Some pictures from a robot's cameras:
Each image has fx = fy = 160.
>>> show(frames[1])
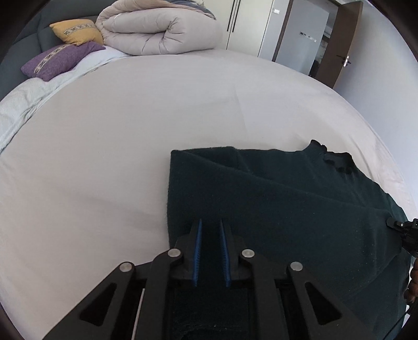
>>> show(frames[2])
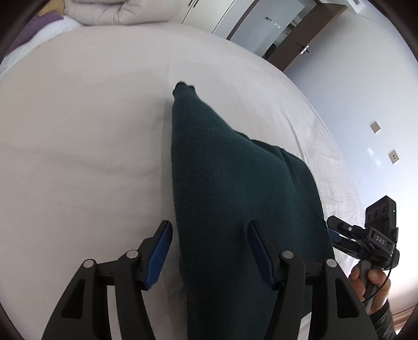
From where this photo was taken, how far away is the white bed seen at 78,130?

0.129 m

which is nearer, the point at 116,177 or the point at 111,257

The point at 111,257

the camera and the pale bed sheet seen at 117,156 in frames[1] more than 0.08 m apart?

Yes

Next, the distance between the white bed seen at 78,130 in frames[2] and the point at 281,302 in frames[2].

0.218 m

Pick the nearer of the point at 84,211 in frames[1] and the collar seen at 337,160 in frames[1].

The point at 84,211 in frames[1]

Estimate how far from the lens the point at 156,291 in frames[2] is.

0.104 m

